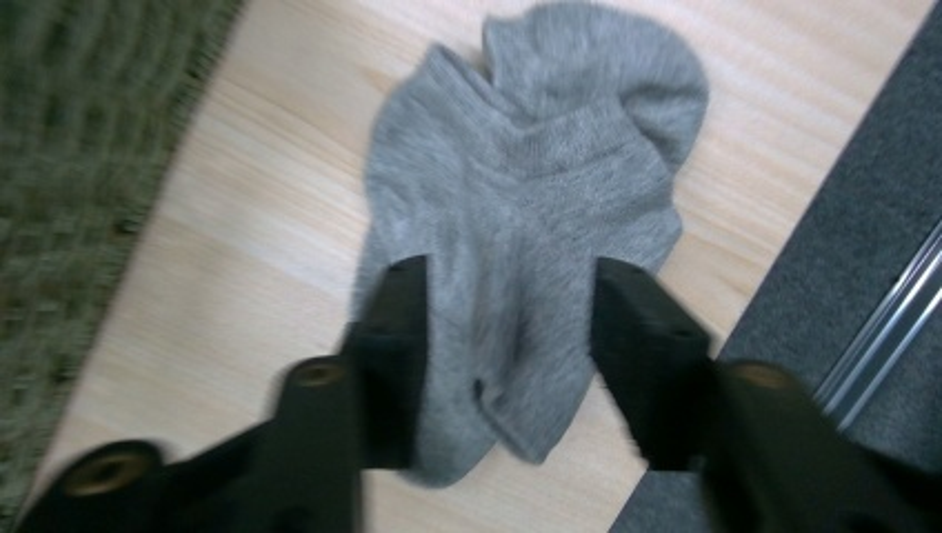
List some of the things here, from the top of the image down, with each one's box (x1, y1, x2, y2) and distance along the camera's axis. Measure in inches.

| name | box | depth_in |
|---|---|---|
| green woven rug | [0, 0, 242, 531] | 4.4 |
| gray sock | [353, 4, 706, 486] | 5.7 |
| dark gray mat | [611, 7, 942, 533] | 32.4 |
| metal rod | [815, 220, 942, 431] | 33.3 |

